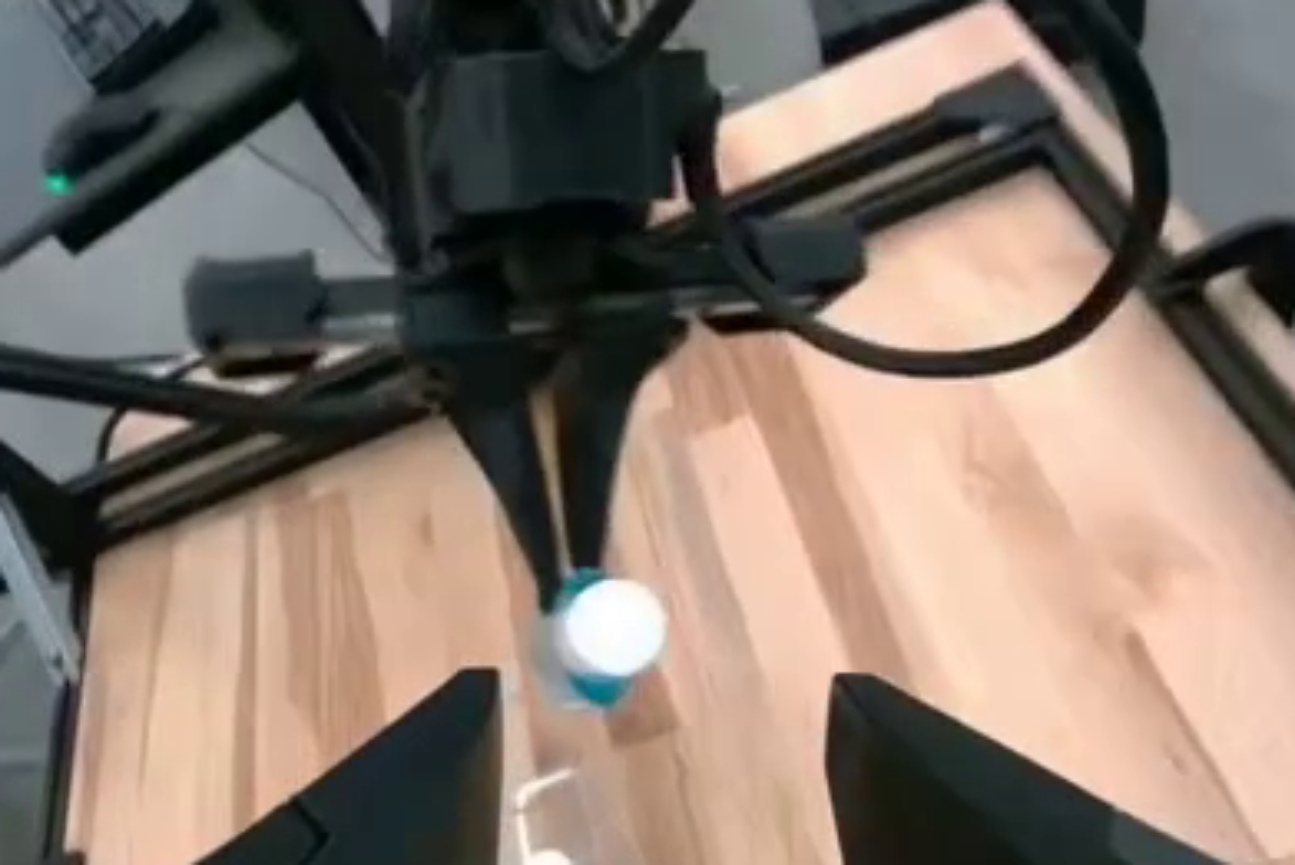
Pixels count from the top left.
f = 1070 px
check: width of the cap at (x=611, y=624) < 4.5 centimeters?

yes

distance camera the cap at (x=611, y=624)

9.6 inches

